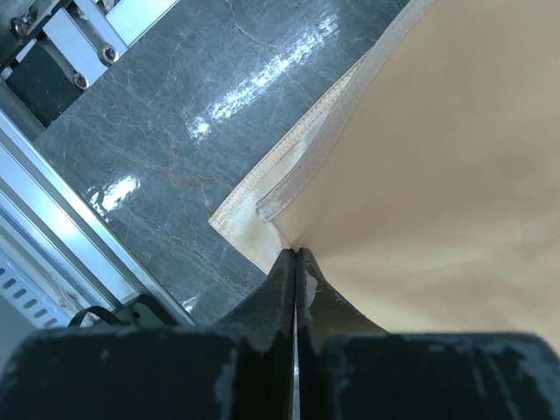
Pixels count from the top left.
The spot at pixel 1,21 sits 249 millimeters from the camera.
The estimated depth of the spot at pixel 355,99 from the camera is 175 millimeters.
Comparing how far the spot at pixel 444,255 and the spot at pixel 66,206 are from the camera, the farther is the spot at pixel 66,206.
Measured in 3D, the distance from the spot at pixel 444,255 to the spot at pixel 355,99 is 104 millimeters.
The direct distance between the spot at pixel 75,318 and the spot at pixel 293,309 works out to 216 millimeters.
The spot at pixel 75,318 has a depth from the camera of 254 millimeters.
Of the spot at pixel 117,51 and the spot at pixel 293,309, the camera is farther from the spot at pixel 117,51.
